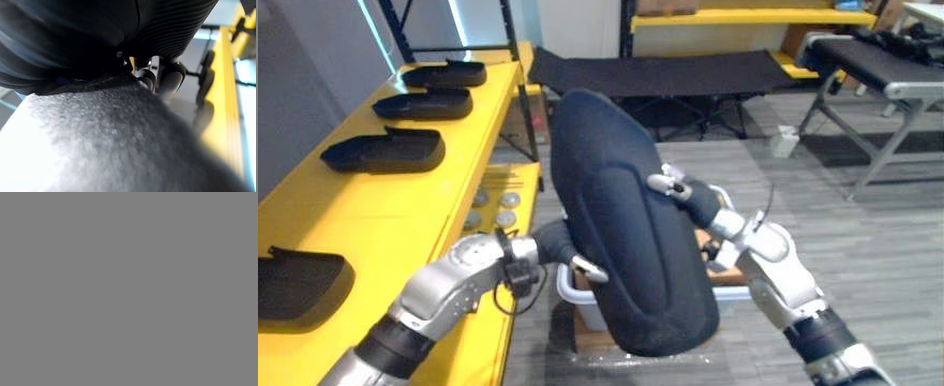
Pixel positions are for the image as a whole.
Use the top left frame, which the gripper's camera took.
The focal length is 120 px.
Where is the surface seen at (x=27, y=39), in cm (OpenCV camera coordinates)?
(-3.1, -1.9, 3.7)

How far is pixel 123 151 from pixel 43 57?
4.7 centimetres

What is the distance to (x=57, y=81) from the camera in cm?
6.4

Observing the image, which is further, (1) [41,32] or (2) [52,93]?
(2) [52,93]

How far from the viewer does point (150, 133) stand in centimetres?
4.9

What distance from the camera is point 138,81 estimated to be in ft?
0.216

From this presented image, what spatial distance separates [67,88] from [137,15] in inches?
1.90

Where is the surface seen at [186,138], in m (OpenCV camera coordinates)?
(0.025, 0.015, 0.048)

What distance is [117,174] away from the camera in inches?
1.59

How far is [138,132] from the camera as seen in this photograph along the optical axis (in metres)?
0.049

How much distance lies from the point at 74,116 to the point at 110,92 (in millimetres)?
21

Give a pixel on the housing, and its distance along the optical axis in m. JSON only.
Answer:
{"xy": [100, 144], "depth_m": 0.046}

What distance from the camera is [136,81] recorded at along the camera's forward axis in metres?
0.065

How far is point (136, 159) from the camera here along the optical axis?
4.3 cm

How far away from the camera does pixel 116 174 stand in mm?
40

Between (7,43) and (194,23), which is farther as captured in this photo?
(194,23)

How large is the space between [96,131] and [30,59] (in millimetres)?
38
